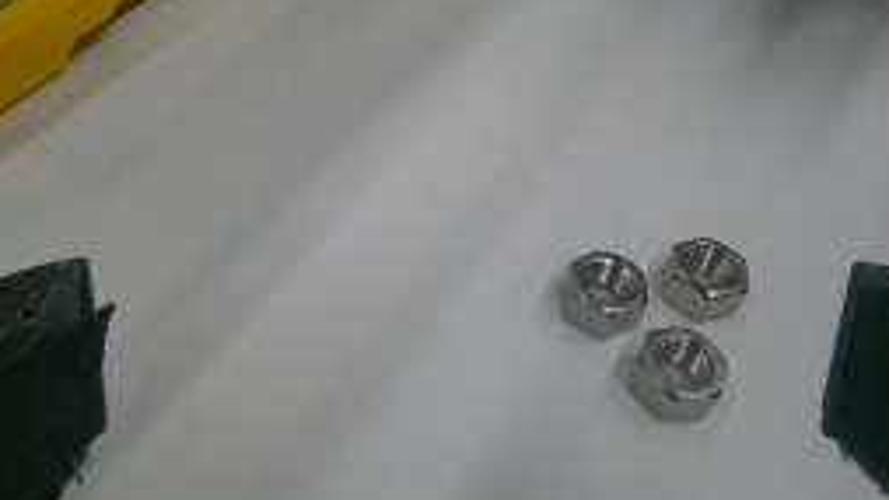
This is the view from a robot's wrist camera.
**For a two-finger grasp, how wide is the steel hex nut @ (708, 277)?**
2.3 centimeters wide.

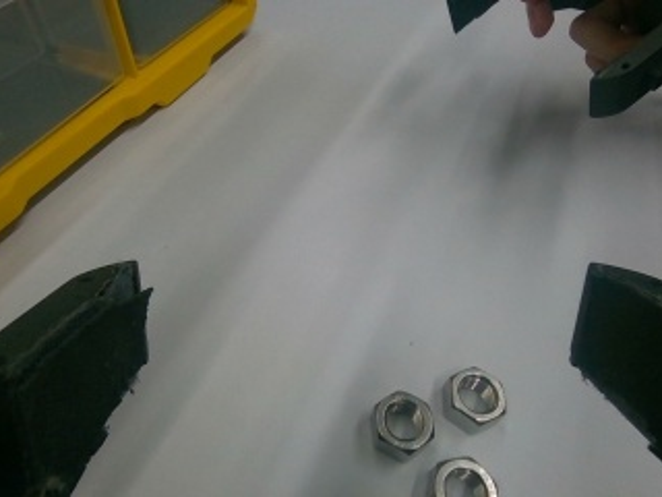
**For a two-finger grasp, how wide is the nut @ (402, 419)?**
2.2 centimeters wide.

